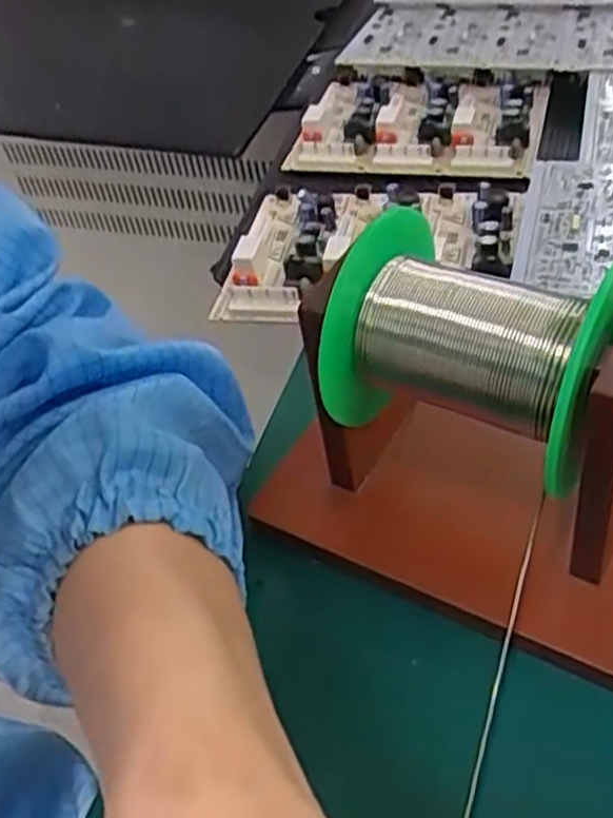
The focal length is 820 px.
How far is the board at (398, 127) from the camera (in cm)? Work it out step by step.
Edges: (300, 123), (542, 130)
Actual size ≈ 13.9 cm
Size in the image = √((542 - 300)² + (130 - 123)²) = 242 px
Depth = focal length · actual size / size in the image = 820 · 13.9 / 242 = 47.1 cm
